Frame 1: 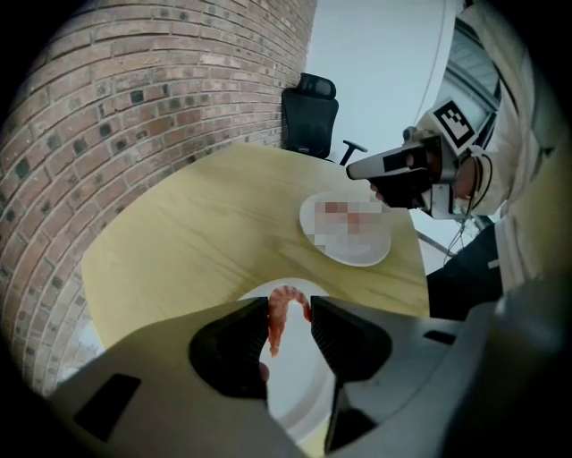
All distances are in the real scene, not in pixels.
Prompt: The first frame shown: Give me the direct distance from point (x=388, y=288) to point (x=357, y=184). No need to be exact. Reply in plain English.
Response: The distance is about 270 mm.

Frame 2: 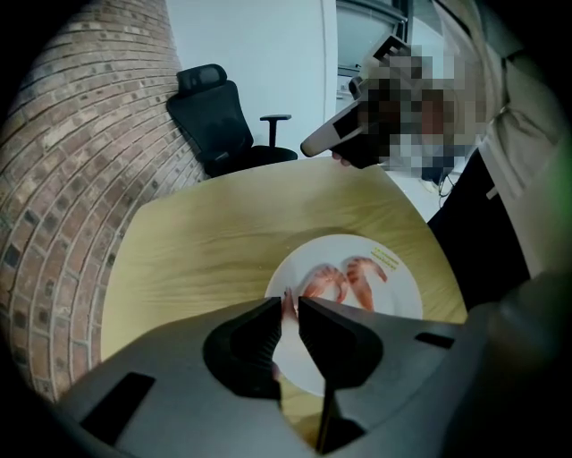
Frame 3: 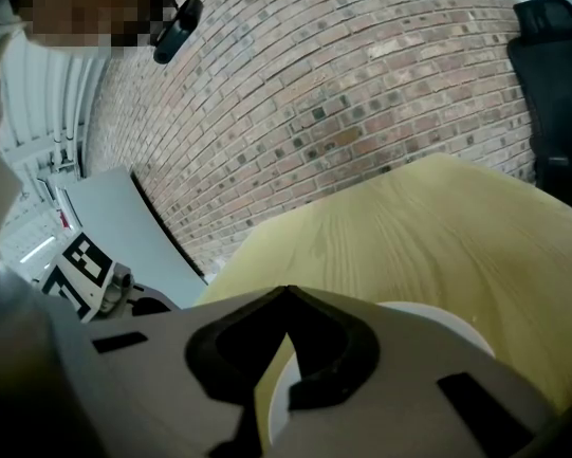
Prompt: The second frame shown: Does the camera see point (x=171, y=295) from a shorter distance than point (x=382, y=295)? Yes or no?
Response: no

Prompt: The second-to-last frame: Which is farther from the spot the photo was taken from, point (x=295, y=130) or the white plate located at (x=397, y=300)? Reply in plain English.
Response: The more distant is point (x=295, y=130).

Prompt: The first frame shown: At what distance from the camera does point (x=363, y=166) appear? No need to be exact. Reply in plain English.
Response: Somewhere near 162 mm.

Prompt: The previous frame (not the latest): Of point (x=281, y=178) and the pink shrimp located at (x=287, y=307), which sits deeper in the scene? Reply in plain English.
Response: Point (x=281, y=178) is further away.

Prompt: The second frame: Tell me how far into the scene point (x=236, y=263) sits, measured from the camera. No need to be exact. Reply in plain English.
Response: 155 mm, roughly.

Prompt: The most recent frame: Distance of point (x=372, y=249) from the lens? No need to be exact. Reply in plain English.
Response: 200 mm.

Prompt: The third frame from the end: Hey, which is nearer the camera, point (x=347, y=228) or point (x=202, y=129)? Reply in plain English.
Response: Point (x=347, y=228) is closer.

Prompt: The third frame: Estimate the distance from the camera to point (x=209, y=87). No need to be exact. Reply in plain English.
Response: 503 mm, roughly.

